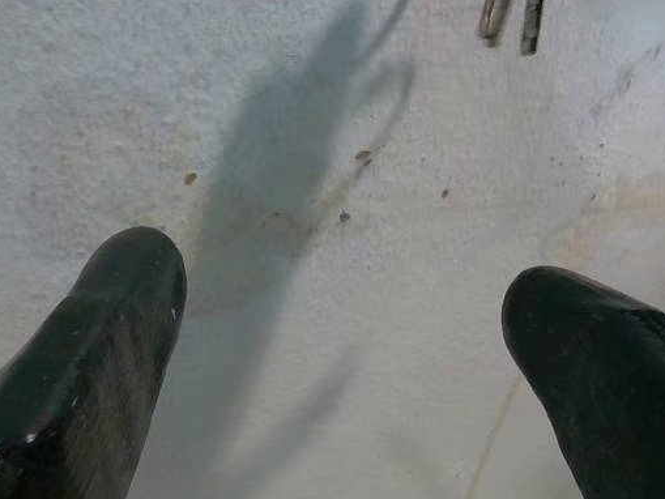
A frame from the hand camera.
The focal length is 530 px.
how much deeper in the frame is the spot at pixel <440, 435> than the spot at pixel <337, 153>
approx. 15.1 centimeters
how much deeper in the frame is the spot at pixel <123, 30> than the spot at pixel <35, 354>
approx. 8.1 centimeters
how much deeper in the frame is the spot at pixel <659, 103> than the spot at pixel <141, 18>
approx. 15.5 centimeters
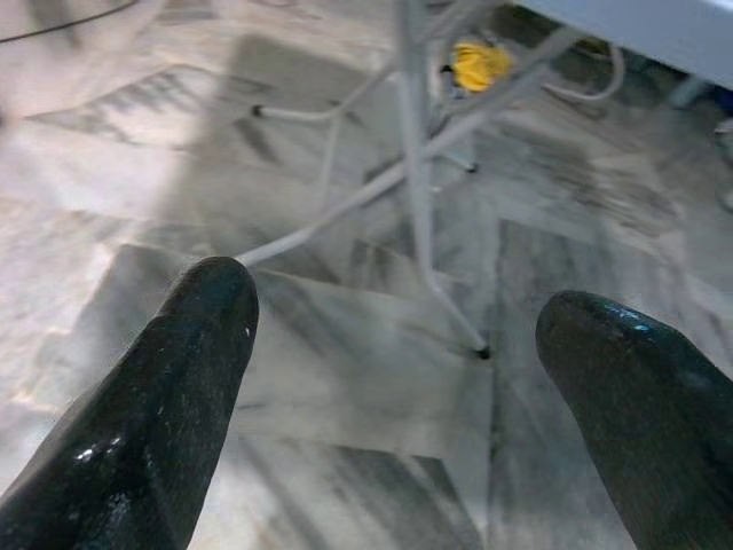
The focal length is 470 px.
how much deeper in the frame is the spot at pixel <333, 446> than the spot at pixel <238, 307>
approx. 73.7 centimeters
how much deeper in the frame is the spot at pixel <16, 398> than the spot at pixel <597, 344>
approx. 63.6 centimeters
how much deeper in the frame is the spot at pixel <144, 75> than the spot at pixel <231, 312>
approx. 102.7 centimeters
